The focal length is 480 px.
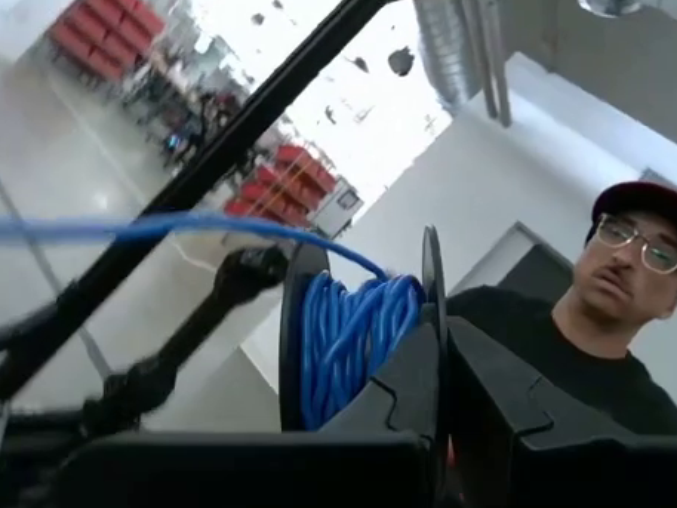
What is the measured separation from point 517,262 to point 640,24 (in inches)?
62.35

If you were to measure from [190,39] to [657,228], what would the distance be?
5.39m

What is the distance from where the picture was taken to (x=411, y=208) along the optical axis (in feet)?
11.89

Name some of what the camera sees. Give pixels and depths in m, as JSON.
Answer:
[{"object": "spool sideways", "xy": [359, 336], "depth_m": 0.105}]

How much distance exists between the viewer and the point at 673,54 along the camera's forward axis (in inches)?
92.44

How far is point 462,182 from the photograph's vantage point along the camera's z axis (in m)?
3.47

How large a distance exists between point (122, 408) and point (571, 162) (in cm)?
310.2

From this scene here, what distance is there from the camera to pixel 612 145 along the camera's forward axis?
9.794 ft

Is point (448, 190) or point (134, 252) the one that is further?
point (448, 190)

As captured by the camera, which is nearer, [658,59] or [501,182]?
[658,59]

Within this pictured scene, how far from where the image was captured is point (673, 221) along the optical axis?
1.989ft

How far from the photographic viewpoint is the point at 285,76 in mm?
588

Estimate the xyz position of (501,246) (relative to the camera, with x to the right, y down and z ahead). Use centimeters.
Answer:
(115.0, -5.3, 327.6)

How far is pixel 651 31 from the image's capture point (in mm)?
2368

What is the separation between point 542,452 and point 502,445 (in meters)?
0.01

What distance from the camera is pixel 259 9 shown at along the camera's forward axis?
4842 millimetres

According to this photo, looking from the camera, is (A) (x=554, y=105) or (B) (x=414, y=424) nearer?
(B) (x=414, y=424)

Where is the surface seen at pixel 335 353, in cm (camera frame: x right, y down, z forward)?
(0.0, 2.1, 10.4)
